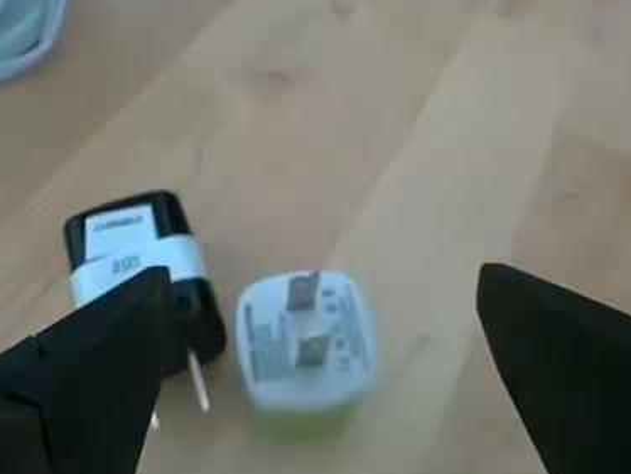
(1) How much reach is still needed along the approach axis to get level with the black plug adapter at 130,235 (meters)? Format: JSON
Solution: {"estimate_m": 0.026}
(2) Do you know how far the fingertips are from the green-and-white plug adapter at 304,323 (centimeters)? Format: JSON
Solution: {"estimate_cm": 1.4}
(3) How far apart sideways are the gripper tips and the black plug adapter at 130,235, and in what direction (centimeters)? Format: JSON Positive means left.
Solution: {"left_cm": 4.5}
